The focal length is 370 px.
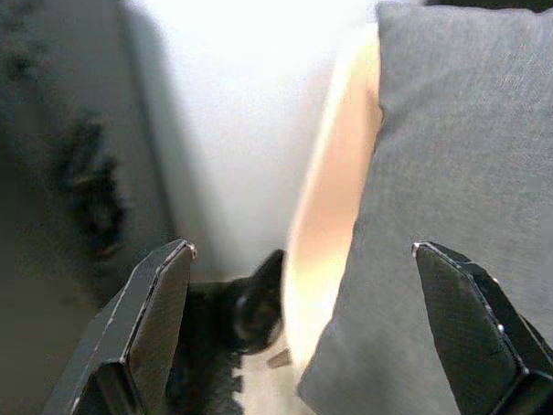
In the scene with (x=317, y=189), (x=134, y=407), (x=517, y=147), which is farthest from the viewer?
(x=317, y=189)

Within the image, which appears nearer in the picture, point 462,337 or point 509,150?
point 462,337

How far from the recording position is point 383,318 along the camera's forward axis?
11.07 inches

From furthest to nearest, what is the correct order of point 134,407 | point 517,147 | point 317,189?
1. point 317,189
2. point 517,147
3. point 134,407

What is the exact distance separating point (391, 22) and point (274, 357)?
2.288ft

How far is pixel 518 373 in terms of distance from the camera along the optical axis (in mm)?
67

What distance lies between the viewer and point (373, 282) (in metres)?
0.292

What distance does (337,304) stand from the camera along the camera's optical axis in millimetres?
325

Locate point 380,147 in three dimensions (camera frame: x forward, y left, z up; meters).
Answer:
(0.328, -0.092, 0.053)

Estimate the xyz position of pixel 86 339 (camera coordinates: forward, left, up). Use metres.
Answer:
(0.070, 0.036, -0.025)

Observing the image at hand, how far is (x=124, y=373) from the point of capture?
0.220 feet

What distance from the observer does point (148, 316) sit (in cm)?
7.5

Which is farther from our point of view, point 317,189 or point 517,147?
point 317,189

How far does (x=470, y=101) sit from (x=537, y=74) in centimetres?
4.3

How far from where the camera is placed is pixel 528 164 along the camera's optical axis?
23.2 centimetres

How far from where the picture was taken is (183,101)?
57.8 centimetres

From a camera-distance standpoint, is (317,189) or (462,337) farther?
(317,189)

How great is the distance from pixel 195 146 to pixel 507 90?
1.600 ft

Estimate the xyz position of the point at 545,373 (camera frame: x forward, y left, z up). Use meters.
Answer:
(0.064, -0.047, -0.029)

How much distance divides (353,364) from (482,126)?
0.206 metres

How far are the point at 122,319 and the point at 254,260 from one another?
31.45 inches

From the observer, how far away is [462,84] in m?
0.277

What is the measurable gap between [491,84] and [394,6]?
0.141 m
